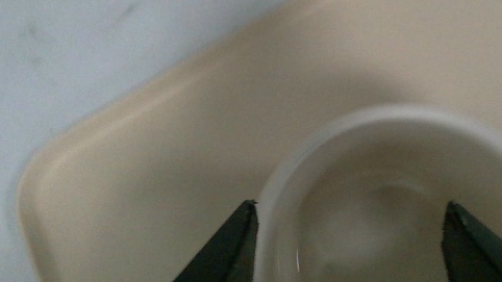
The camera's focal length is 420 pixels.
[INFO] forward reach from fingertips to the plate at pixel (168, 132) (cm): 11
[INFO] finger alignment to the mug at pixel (388, 267) (cm; use signs: + is right and down): (3, 8)
[INFO] lateral correction for the plate at pixel (168, 132) (cm; positive means right): -8
